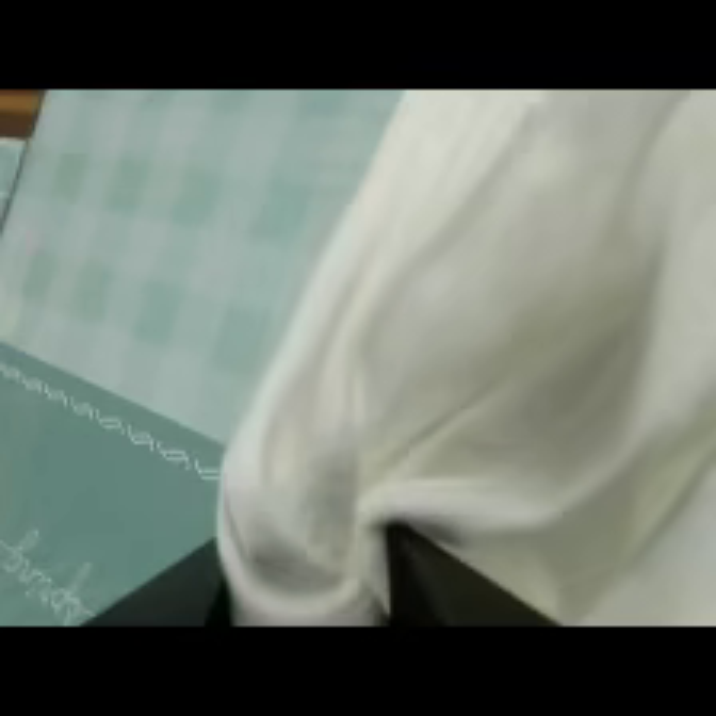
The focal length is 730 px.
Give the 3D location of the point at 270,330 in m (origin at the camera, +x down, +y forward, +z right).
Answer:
(-0.039, 0.428, -0.024)

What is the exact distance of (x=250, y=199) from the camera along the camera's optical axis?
0.46 meters

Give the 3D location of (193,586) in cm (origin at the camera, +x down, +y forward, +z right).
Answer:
(3.9, 15.0, -2.4)

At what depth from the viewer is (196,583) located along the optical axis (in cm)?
15.2

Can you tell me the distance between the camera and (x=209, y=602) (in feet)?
0.48

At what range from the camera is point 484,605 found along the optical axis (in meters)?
0.14

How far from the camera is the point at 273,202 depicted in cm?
44.7

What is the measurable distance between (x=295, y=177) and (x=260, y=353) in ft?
0.35

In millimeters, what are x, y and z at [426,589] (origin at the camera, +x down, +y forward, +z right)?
(40, 154, 24)

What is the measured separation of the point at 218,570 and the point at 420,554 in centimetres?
4.6

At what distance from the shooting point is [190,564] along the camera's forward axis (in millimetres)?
160

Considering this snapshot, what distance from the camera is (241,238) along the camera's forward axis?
460 millimetres

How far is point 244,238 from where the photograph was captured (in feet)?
1.50

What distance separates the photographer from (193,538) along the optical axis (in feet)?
1.42
